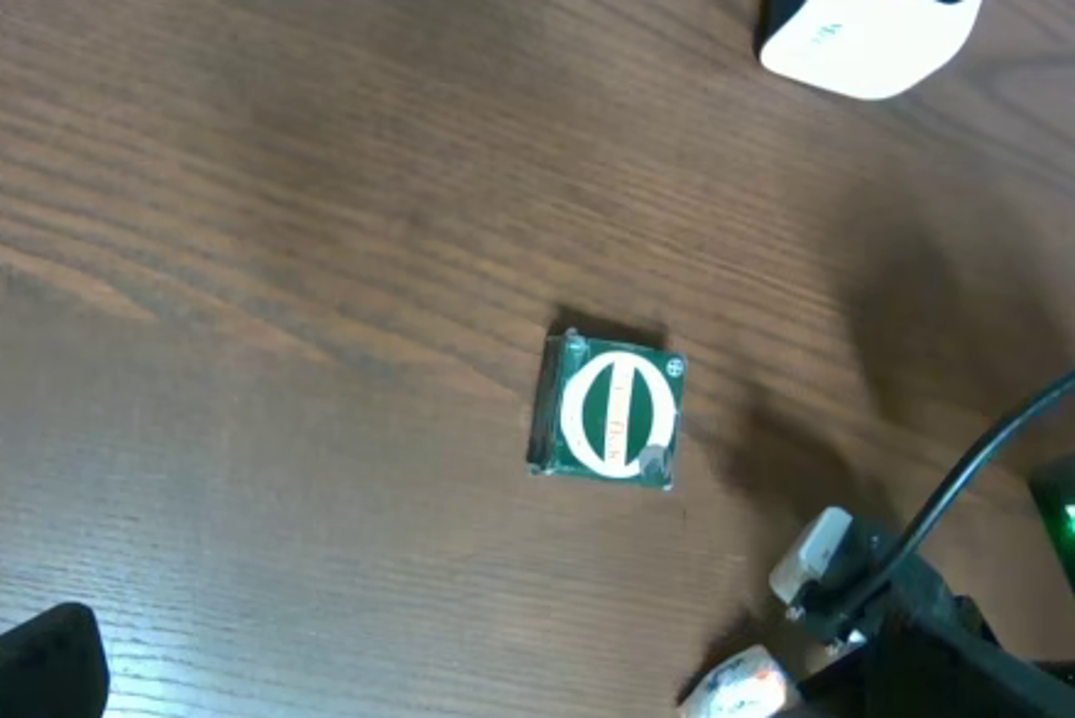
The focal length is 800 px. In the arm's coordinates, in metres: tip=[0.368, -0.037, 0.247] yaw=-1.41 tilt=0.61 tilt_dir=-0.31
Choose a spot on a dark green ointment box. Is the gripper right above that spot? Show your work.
Dark green ointment box: pixel (610, 383)
Spot straight below the gripper: (289, 493)
Offset right in the picture ≈ 0.138 m
Offset up in the picture ≈ 0.050 m
Picture right, in the arm's axes = (cos(yaw), sin(yaw)) = (cos(-1.41), sin(-1.41)) = (0.160, -0.987)
Picture up, in the arm's axes = (-sin(yaw), cos(yaw)) = (0.987, 0.160)
Move = offset right × picture right + offset up × picture up = 0.138 × (0.160, -0.987) + 0.050 × (0.987, 0.160) = (0.071, -0.128) m
New position = tip + move = (0.368, -0.037) + (0.071, -0.128) = (0.439, -0.165) m
Length of the move = √(0.071² + (-0.128)²) = 0.146 m
Lined up (within 0.02 m)? 0.146 ≥ 0.02, so no
